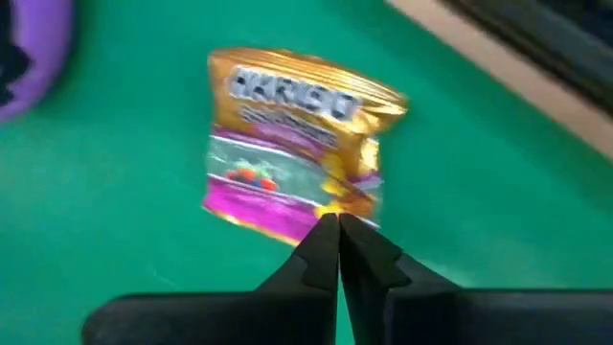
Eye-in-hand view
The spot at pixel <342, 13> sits 10.7 centimeters from the camera.
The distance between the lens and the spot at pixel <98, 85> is 15.1 centimeters.
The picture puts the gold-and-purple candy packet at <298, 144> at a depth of 11.4 centimeters.
